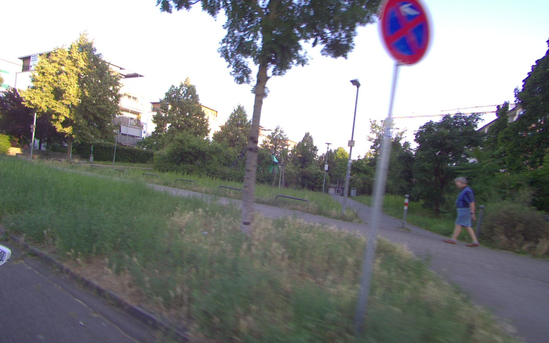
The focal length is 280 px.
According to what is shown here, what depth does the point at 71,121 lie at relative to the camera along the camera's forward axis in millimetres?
25238

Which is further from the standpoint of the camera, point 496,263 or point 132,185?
point 132,185

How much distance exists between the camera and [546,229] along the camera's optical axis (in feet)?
23.6

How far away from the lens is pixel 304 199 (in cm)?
1323

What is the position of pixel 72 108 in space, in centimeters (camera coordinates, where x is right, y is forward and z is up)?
(-1754, 2436, 590)

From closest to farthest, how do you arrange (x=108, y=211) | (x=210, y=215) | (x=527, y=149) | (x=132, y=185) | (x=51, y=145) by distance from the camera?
1. (x=108, y=211)
2. (x=210, y=215)
3. (x=132, y=185)
4. (x=527, y=149)
5. (x=51, y=145)

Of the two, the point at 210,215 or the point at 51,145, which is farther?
the point at 51,145

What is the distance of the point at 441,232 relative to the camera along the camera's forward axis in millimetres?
9159

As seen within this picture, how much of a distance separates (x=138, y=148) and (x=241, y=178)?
88.6 ft

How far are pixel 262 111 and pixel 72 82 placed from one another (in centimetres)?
2421

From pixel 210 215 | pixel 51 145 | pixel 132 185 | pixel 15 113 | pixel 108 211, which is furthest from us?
pixel 51 145

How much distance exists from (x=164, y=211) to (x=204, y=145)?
18235 millimetres

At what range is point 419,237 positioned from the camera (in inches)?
304

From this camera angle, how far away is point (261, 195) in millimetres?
13258

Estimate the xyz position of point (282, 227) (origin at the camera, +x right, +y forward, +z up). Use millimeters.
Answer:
(158, 6277, -1029)

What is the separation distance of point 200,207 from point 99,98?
74.4 ft

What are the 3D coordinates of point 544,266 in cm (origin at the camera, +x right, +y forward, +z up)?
(588, 616, -183)

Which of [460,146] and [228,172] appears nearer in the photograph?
[460,146]

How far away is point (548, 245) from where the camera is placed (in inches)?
277

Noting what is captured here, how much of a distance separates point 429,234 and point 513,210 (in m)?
2.23

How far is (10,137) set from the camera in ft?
99.2

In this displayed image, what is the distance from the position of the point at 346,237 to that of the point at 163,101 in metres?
33.1

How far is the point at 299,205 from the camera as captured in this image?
36.1 ft
